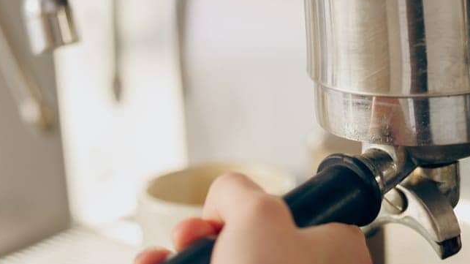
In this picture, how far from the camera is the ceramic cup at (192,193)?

1018 millimetres

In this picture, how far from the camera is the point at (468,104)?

746 millimetres

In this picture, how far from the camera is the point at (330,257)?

694 millimetres

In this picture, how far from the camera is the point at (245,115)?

1075 millimetres

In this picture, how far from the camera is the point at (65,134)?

1195 millimetres

